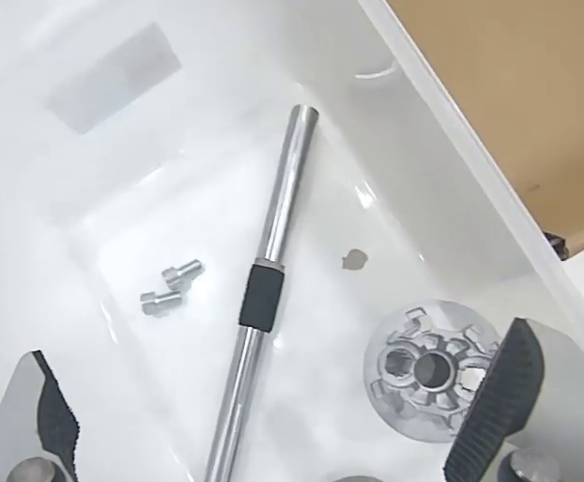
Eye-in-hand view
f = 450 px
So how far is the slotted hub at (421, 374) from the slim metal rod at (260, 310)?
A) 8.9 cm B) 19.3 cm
A
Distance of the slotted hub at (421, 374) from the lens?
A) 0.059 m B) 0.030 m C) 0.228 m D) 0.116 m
C
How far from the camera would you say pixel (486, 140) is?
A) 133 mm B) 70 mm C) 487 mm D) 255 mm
D
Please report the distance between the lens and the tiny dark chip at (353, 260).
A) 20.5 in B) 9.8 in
B
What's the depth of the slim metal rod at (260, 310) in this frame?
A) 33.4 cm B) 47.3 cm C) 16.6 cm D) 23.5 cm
D
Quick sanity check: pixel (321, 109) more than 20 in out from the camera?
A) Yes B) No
B
